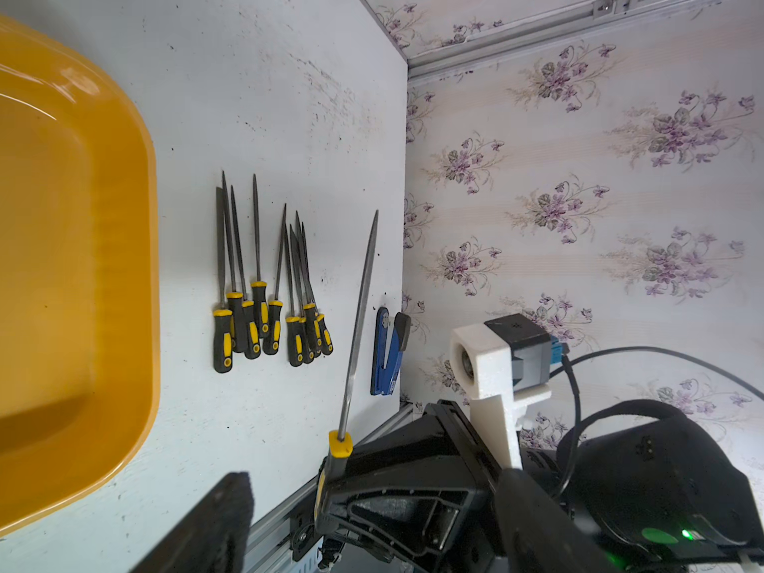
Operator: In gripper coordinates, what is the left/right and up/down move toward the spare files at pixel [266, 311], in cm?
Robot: To line the gripper up with the spare files at pixel [266, 311] in its own frame, it should move 12.9 cm left and 10.4 cm down.
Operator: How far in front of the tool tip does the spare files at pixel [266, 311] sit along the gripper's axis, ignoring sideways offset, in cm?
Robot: Ignoring sideways offset, the spare files at pixel [266, 311] are ahead of the fingertips along the gripper's axis by 28.0 cm.
